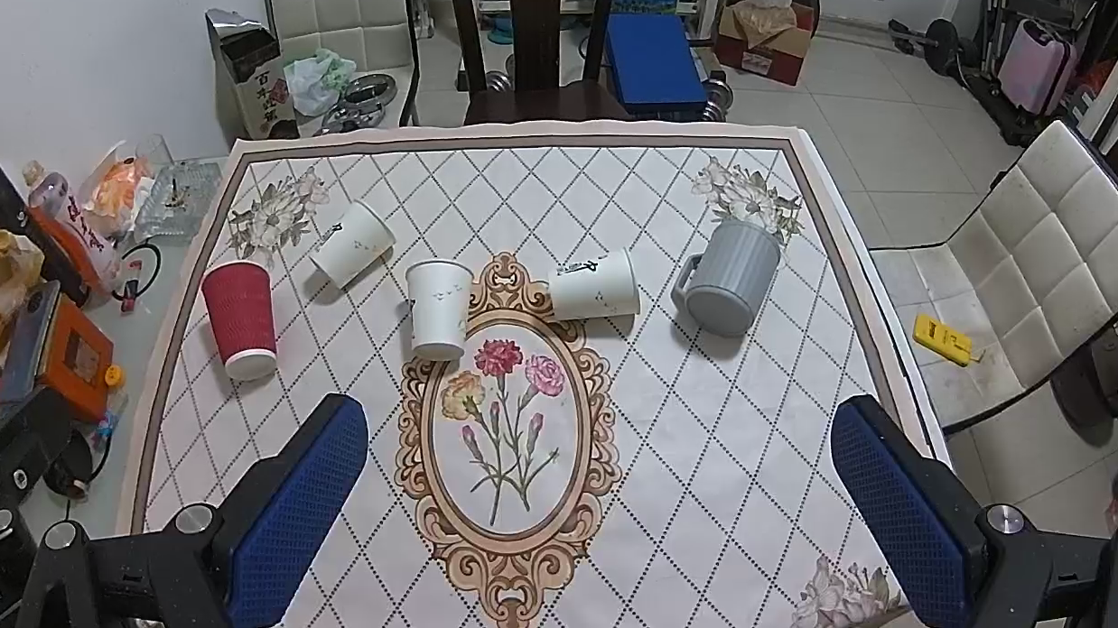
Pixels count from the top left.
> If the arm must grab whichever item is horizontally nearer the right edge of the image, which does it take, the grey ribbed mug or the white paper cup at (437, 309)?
the grey ribbed mug
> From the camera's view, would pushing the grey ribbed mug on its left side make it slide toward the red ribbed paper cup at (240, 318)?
no
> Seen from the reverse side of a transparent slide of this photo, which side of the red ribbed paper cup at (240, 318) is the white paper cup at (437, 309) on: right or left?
left
